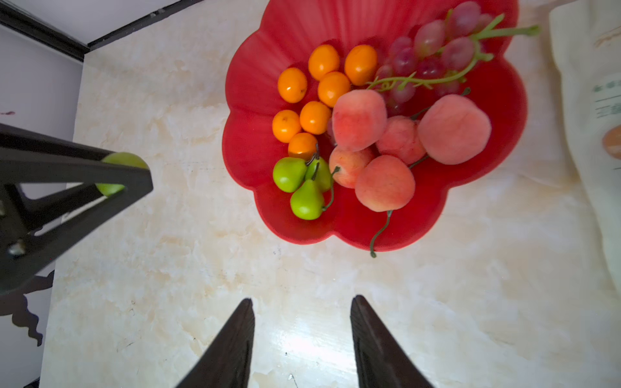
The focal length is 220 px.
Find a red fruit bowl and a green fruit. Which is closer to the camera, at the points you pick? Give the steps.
Red fruit bowl: pixel (309, 23), depth ≈ 22.8 cm
Green fruit: pixel (289, 168), depth ≈ 20.3 cm
Depths: 20.3 < 22.8
Answer: green fruit
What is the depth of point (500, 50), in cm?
13.9
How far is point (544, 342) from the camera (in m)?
0.156
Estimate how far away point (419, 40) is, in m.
0.150
